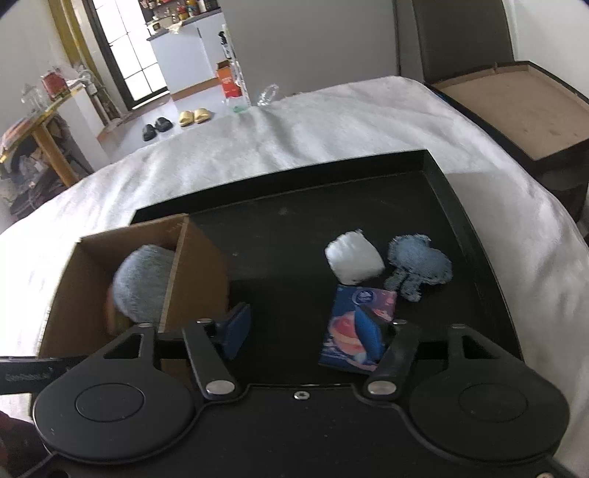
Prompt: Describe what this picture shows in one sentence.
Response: A black two-fingered gripper reaches over a black tray holding a white object, a blue-grey plush toy and a dark blue packet, with an open cardboard box on the left and a room in the background.

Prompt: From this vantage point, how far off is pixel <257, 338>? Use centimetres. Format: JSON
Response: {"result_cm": 22.2}

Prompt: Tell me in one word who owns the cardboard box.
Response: Unknown

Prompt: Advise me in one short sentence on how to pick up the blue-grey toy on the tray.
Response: Close the gripper gently around its rounded body and lift it straight up.

